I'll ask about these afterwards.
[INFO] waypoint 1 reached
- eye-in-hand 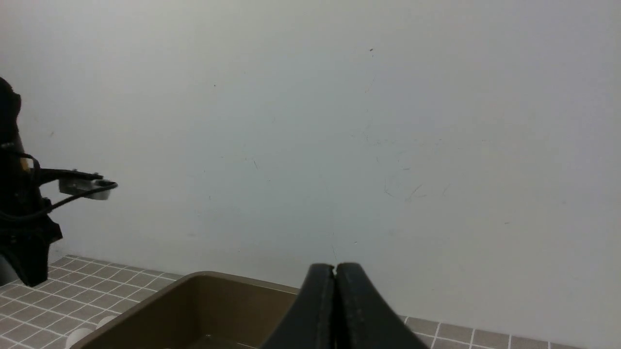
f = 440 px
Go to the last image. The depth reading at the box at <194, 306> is 634 mm.
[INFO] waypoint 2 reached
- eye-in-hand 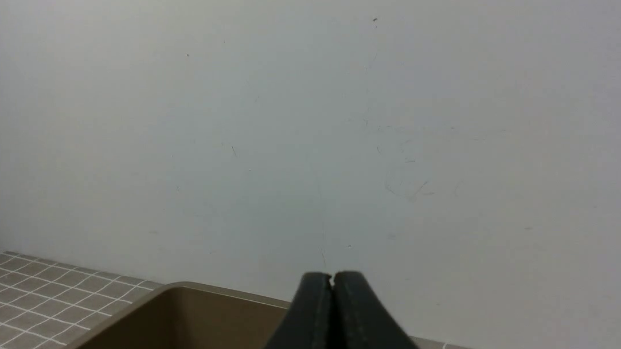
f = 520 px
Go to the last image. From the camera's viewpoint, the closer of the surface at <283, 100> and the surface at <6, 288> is the surface at <283, 100>.
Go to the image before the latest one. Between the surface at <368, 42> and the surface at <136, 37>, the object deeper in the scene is the surface at <136, 37>.
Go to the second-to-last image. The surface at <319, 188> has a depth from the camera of 669 mm.
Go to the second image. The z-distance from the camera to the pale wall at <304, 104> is 638 mm.
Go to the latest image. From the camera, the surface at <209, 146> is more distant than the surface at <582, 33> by 225 mm.
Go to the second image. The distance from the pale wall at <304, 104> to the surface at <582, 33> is 305 mm.
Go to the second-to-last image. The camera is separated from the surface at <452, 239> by 603 mm.
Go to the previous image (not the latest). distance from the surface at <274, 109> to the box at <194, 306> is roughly 308 mm
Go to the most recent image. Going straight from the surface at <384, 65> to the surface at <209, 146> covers 274 mm.
